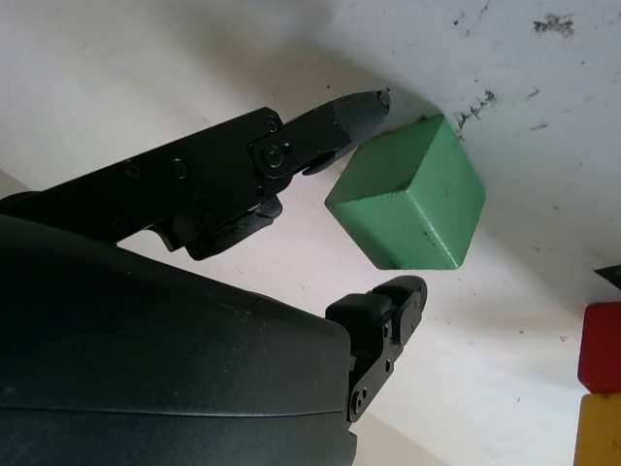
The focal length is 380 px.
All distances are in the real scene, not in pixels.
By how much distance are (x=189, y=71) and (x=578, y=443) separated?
0.278 meters

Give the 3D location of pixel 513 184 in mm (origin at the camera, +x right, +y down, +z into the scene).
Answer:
(90, -23, 175)

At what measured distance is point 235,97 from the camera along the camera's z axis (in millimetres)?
218

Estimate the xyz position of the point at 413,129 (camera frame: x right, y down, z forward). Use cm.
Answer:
(4.3, -4.7, 17.2)

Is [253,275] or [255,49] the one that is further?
[253,275]

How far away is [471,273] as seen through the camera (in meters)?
0.239

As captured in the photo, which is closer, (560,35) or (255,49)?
(560,35)

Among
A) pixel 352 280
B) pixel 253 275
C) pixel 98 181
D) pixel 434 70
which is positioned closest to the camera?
pixel 98 181

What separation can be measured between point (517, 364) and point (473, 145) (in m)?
0.213

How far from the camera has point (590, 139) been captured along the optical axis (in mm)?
143

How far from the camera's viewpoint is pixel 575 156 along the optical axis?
0.151 meters

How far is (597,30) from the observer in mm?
118

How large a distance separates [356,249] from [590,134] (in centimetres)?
16.5

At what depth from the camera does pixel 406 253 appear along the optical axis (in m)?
0.174

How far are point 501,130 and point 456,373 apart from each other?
282 mm

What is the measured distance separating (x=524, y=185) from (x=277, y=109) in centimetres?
13.0

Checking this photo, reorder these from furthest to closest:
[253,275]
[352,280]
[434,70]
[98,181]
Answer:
1. [253,275]
2. [352,280]
3. [434,70]
4. [98,181]

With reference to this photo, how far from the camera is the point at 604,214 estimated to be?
16.4 cm

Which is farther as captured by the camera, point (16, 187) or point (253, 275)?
point (16, 187)

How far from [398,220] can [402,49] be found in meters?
0.068

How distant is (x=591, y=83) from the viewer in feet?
0.423

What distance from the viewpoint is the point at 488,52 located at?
137 millimetres

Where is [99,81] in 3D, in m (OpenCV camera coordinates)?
(-0.156, -0.109, 0.270)
